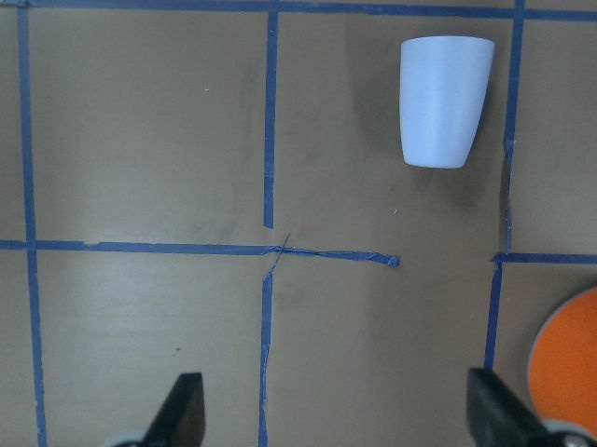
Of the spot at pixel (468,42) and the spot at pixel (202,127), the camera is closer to the spot at pixel (468,42).
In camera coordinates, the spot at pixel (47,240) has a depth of 0.446 m.
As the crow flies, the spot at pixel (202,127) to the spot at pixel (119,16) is 0.130 m.
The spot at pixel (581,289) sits 0.451 m from the camera.
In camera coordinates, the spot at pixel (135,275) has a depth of 0.452 m.
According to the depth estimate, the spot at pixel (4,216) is 0.442 m from the camera.
